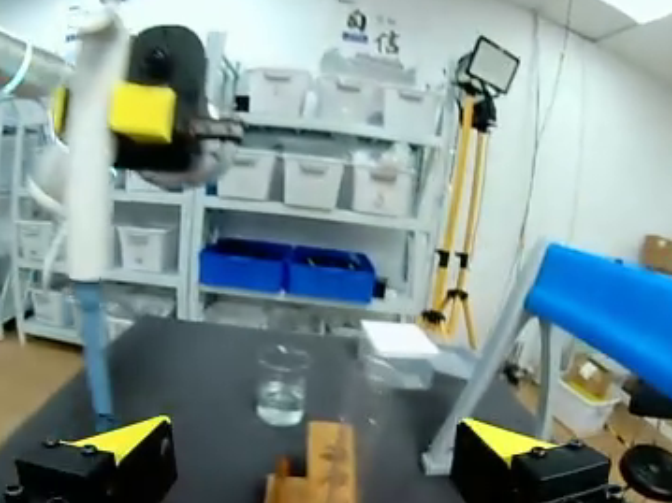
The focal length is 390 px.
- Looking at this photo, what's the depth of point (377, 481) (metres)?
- Approx. 0.362 m
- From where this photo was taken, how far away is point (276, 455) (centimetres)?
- Approx. 38.7 cm
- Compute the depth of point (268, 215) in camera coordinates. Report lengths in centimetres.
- Approx. 238.3 cm
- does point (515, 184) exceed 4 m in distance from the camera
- No
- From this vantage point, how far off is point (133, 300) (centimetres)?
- Approx. 202.5 cm
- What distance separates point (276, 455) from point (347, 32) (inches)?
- Approx. 96.7 in
